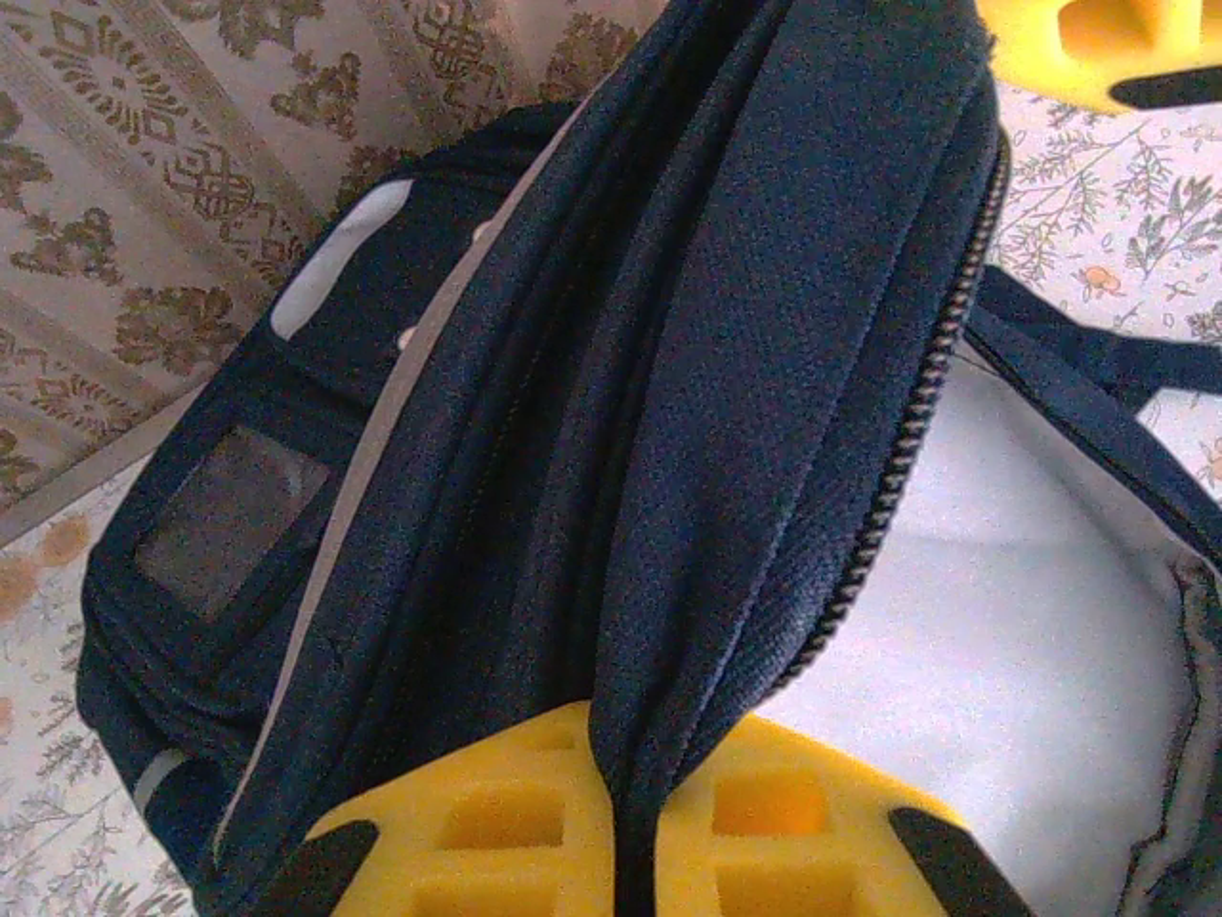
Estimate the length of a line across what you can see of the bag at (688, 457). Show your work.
True size ≈ 39.8 cm
Edges: (155, 457), (1169, 457)
Size in the image = 1169 − 155 = 1014 px
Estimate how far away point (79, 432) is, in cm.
43.6
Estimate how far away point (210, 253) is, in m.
0.396
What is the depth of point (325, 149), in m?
0.388
